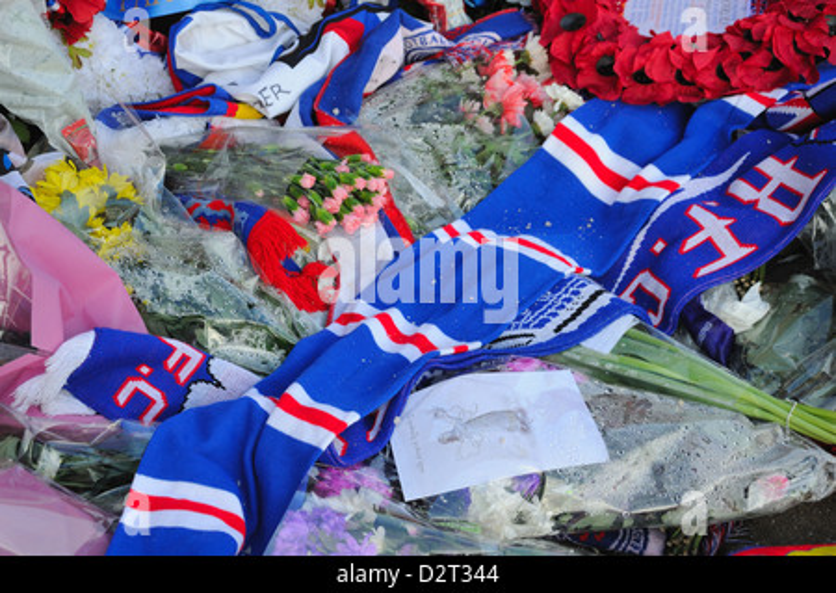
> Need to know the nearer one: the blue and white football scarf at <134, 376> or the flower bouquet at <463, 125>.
the blue and white football scarf
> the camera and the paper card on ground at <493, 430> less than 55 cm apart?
no
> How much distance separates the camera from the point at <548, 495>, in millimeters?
1298 mm
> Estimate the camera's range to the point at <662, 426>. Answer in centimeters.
134 cm
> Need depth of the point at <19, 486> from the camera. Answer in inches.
48 in
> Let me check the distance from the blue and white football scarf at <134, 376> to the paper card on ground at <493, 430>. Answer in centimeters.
39 cm
